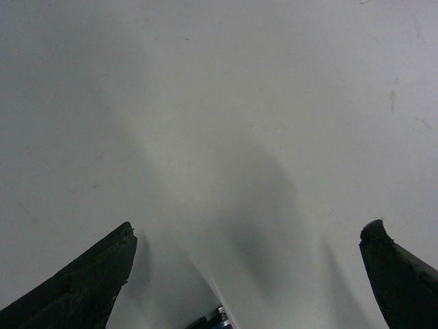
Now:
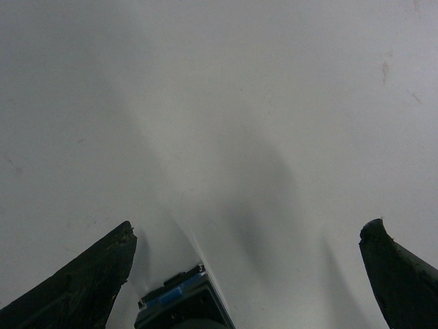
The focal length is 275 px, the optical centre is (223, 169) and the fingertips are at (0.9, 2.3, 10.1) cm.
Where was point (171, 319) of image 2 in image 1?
out of view
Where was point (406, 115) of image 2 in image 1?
[417, 141]
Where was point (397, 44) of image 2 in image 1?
[403, 71]
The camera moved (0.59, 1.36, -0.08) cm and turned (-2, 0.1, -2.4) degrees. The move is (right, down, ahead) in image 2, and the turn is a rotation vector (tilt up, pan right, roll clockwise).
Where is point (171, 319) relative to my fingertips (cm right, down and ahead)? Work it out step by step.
Match in image 1: out of view, so can't triangulate
Depth by eye: about 9.8 cm
Right of the camera = (x - centre x) * depth / focal length = (171 - 223) * 9.8 / 275 = -1.9 cm
Down from the camera = (y - centre y) * depth / focal length = (319 - 169) * 9.8 / 275 = 5.3 cm
From the fingertips = (right, down, depth) - fingertips = (-1.9, 5.3, 9.8) - (0.9, 2.3, 10.1) = (-2.8, 3.0, -0.3) cm
Between the fingers? no
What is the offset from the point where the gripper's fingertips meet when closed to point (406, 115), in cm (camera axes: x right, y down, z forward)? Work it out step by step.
Match in image 1: (417, 141)
Lens distortion: small
Without the rotation = (417, 141) rotated by (2, -0.1, 2.4) degrees = (418, 139)
Disparity in y = 139 - 115 = 24 px
Pixels from centre = 139 - 169 = -30 px
Depth = (focal length * move down - pixels from centre * move ahead) / disparity = (275 * 1.36 - (-30) * (-0.08)) / 24 = (374 - 2.4) / 24 = 371.6 / 24 = 15.5 cm
Right of the camera: about 10.5 cm
Down from the camera: about -3.1 cm
From the fingertips = (right, down, depth) - fingertips = (10.5, -3.1, 15.5) - (0.9, 2.3, 10.1) = (9.6, -5.4, 5.4) cm
Between the fingers? no
